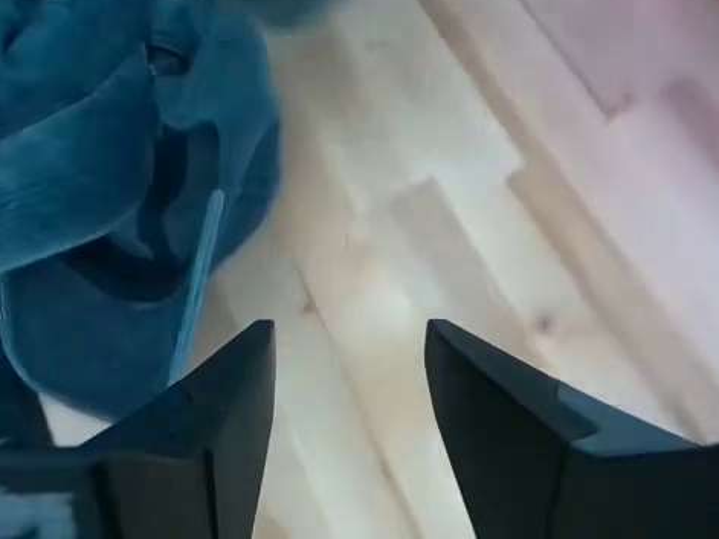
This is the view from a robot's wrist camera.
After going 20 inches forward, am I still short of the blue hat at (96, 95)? No
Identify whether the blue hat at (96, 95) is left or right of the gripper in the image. Left
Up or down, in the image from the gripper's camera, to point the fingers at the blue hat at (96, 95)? Up
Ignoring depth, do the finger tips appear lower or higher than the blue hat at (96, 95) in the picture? Lower
